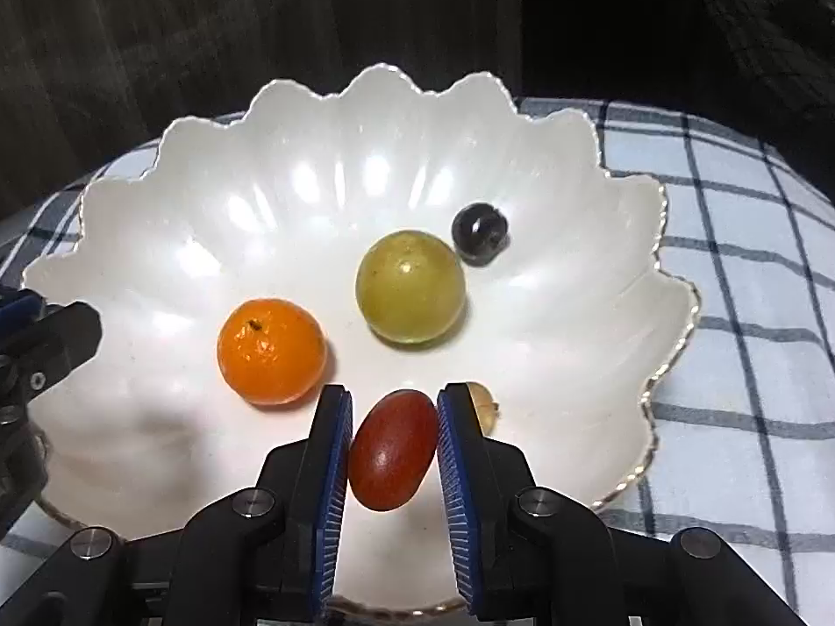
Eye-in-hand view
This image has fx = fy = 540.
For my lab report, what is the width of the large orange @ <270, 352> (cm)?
about 4.6 centimetres
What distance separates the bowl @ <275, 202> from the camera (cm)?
about 30.8 centimetres
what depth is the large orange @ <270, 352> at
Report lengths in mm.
about 208 millimetres
